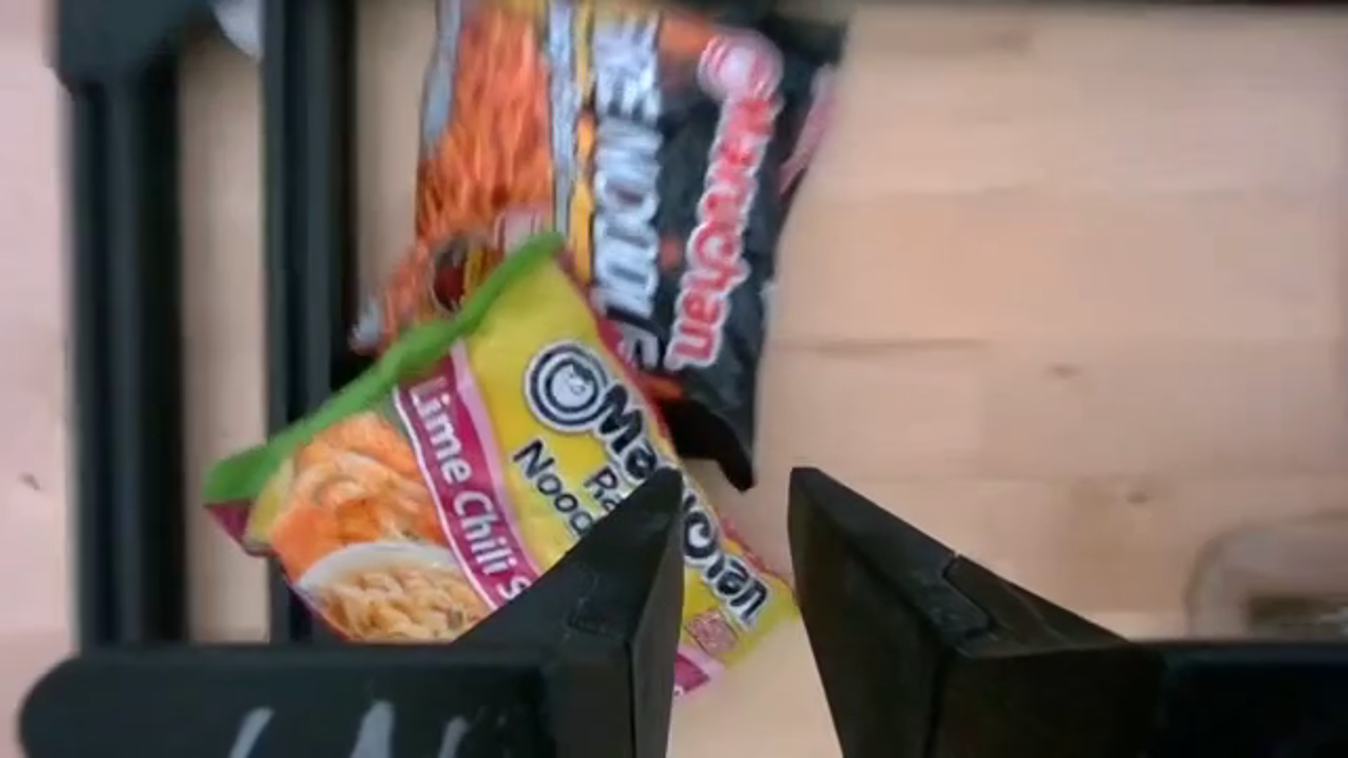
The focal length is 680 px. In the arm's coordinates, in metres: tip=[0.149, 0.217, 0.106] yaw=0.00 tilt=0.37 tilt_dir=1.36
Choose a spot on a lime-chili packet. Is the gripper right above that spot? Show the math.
Lime-chili packet: pixel (418, 497)
Spot straight below the gripper: (690, 455)
Offset right in the picture: about -0.070 m
Offset up in the picture: about -0.008 m
Picture right, in the arm's axes = (cos(yaw), sin(yaw)) = (cos(0.00), sin(0.00)) = (1.000, 0.000)
Picture up, in the arm's axes = (-sin(yaw), cos(yaw)) = (0.000, 1.000)
Move = offset right * picture right + offset up * picture up = -0.070 * (1.000, 0.000) + (-0.008) * (0.000, 1.000) = (-0.070, -0.008) m
New position = tip + move = (0.149, 0.217) + (-0.070, -0.008) = (0.079, 0.209) m
Distance to move = sqrt((-0.070)^2 + (-0.008)^2) = 0.070 m
Lined up (within 0.02 m)? 0.070 >= 0.02, so no
